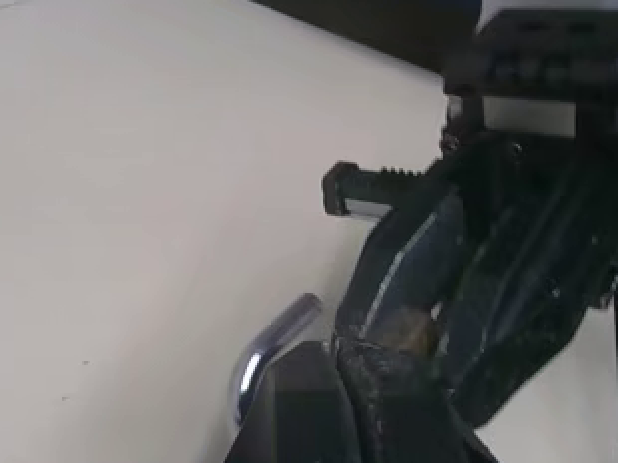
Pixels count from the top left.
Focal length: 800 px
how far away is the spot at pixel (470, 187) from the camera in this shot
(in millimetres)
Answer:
151
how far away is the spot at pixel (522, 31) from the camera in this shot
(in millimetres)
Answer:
163
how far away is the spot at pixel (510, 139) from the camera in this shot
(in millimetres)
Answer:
160
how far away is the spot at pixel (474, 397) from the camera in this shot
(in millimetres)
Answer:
116
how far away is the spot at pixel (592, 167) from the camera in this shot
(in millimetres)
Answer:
156
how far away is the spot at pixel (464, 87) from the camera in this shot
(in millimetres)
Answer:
160
